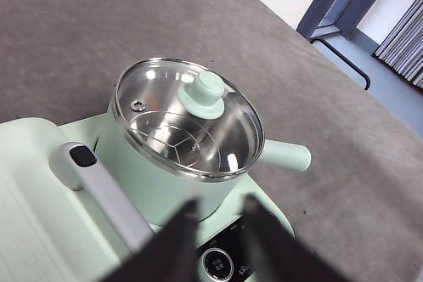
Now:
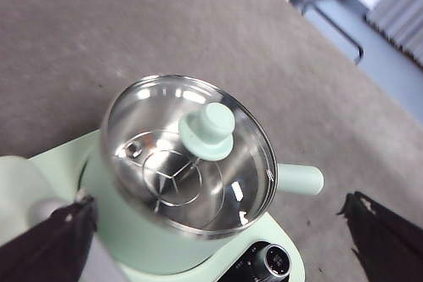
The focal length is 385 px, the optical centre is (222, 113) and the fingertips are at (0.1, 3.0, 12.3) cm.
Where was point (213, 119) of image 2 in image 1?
[205, 81]
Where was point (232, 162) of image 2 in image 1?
[225, 129]
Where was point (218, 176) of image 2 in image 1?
[212, 143]
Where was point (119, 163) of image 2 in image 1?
[127, 121]
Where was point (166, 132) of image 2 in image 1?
[169, 113]
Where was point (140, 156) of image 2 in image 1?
[147, 127]
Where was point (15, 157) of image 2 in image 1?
[42, 119]
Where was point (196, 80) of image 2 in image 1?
[194, 65]
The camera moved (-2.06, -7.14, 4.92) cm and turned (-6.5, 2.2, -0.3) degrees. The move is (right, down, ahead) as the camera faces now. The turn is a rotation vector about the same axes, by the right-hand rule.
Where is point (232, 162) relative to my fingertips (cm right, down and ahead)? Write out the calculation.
In image 1: (225, 129)
Lens distortion: small
Without the rotation = (225, 129) rotated by (6.5, -2.2, 0.3) degrees = (210, 85)
Parallax in y = 85 - 162 = -77 px
Pixels from centre = 85 - 113 = -28 px
Depth = (focal length * move down - pixels from centre * move ahead) / parallax = (385 * (-7.14) - (-28) * 4.92) / (-77) = (-2748.9 - (-137.76)) / (-77) = -2611.14 / (-77) = 33.9 cm
Right of the camera = (x - centre x) * depth / focal length = (232 - 222) * 33.9 / 385 = 0.9 cm
Down from the camera = (y - centre y) * depth / focal length = (162 - 113) * 33.9 / 385 = 4.3 cm
From the fingertips = (right, down, depth) - fingertips = (0.9, 4.3, 33.9) - (0.1, 3.0, 12.3) = (0.8, 1.3, 21.6) cm
Would closing now pinch that exact spot? no
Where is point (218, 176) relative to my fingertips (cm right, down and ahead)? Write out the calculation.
In image 1: (212, 143)
Lens distortion: small
Without the rotation = (212, 143) rotated by (6.5, -2.2, 0.3) degrees = (197, 99)
Parallax in y = 99 - 176 = -77 px
Pixels from centre = 99 - 113 = -14 px
Depth = (focal length * move down - pixels from centre * move ahead) / parallax = (385 * (-7.14) - (-14) * 4.92) / (-77) = (-2748.9 - (-68.88)) / (-77) = -2680.02 / (-77) = 34.8 cm
Right of the camera = (x - centre x) * depth / focal length = (218 - 222) * 34.8 / 385 = -0.4 cm
Down from the camera = (y - centre y) * depth / focal length = (176 - 113) * 34.8 / 385 = 5.7 cm
From the fingertips = (right, down, depth) - fingertips = (-0.4, 5.7, 34.8) - (0.1, 3.0, 12.3) = (-0.5, 2.7, 22.5) cm
Would closing now pinch that exact spot? no
